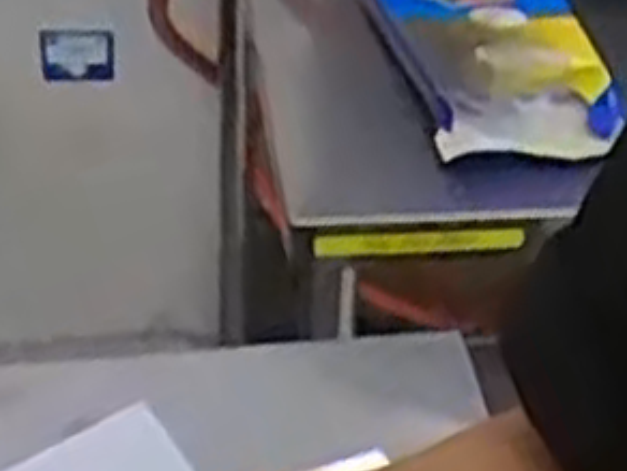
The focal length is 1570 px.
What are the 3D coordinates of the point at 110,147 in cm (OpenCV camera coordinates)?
(-23.0, -10.0, 183.0)

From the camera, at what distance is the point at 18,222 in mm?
1817

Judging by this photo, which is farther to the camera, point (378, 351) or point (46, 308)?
point (46, 308)

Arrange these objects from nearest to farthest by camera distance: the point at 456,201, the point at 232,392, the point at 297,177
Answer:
the point at 232,392 < the point at 456,201 < the point at 297,177

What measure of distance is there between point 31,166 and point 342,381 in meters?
1.116

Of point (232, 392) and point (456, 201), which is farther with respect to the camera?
point (456, 201)

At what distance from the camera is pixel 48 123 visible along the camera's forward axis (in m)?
1.773

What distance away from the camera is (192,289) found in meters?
2.030

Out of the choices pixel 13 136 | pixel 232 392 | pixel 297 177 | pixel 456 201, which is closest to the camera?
pixel 232 392

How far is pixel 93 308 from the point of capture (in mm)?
1938

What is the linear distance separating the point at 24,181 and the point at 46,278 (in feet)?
0.447

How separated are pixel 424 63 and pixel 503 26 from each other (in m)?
0.057

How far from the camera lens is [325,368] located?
2.399ft

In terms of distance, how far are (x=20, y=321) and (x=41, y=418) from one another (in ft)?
3.979

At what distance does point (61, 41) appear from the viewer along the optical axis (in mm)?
1572

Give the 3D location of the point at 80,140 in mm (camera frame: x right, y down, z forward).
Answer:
(-260, -106, 1807)

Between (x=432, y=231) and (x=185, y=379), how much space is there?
0.184 metres

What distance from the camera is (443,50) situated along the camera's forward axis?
89.6 centimetres

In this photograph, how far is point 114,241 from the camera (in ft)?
6.277

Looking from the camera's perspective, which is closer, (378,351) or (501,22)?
(378,351)

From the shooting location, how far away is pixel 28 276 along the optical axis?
185.9 centimetres

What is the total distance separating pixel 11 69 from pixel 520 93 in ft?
3.079

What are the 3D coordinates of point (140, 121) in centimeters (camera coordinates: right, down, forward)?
(-19.5, -12.9, 181.6)
